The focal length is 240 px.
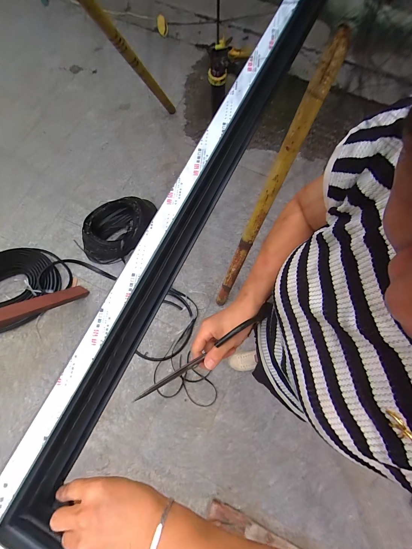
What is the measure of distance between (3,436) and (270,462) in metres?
1.435

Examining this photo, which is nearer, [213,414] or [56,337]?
[213,414]

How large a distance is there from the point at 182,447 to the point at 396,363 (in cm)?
139.8

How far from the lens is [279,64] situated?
479 millimetres

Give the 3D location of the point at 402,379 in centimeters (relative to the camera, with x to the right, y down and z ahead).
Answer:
(16.3, 8.8, 20.3)

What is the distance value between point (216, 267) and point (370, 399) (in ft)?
4.563

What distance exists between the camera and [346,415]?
24.6 centimetres

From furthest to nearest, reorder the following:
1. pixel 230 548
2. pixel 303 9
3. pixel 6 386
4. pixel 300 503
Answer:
pixel 6 386
pixel 300 503
pixel 303 9
pixel 230 548

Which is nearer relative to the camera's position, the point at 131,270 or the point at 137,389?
the point at 131,270

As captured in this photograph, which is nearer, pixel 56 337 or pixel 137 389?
pixel 137 389

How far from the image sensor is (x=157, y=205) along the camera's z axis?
1695 millimetres

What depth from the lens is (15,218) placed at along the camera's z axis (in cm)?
172.8

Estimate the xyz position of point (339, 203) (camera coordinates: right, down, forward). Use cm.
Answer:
(16.2, -8.7, 29.8)

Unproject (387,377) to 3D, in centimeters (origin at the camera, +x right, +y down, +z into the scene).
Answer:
(15.9, 9.0, 21.5)

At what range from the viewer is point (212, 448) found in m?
1.289

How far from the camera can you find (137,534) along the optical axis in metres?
0.258

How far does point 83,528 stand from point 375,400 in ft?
1.051

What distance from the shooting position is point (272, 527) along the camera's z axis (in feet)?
3.919

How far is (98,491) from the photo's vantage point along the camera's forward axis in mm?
275

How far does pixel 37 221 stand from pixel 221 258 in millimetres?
1321

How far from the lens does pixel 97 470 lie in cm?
124.1

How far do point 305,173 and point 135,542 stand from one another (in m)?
1.974

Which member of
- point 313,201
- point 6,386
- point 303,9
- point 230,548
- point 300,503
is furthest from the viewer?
point 6,386
